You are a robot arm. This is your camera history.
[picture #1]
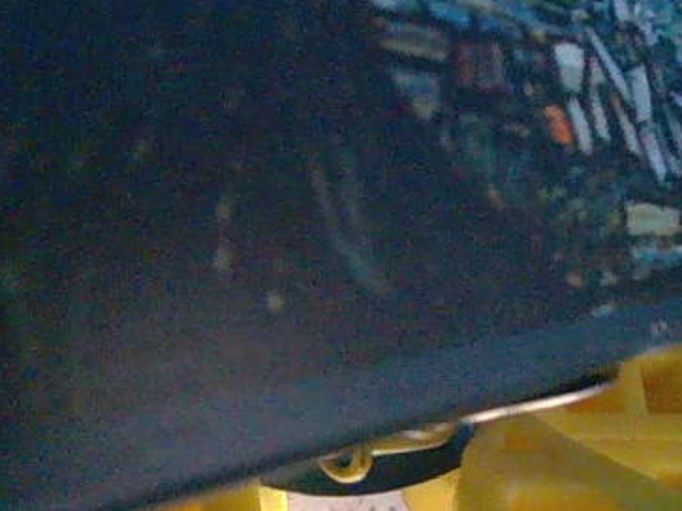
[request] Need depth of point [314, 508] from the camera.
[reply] 173 mm
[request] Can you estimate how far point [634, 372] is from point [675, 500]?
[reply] 58 mm
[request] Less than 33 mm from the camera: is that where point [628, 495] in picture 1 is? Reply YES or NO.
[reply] NO
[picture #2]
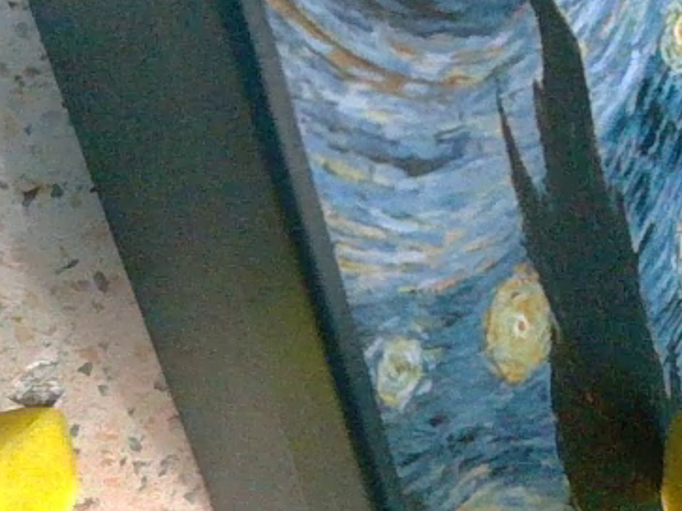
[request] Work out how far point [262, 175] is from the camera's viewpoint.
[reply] 60 mm
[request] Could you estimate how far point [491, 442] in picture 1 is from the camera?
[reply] 81 mm
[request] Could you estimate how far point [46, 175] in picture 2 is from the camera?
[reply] 117 mm
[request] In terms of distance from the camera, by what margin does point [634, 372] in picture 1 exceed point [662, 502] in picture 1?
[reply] 56 mm
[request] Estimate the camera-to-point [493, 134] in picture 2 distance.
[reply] 68 mm
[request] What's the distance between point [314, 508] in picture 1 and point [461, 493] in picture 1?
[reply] 109 mm
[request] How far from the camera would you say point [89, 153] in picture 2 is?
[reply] 114 mm
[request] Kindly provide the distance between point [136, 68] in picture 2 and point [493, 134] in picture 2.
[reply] 39 mm
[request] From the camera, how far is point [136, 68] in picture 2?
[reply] 78 mm
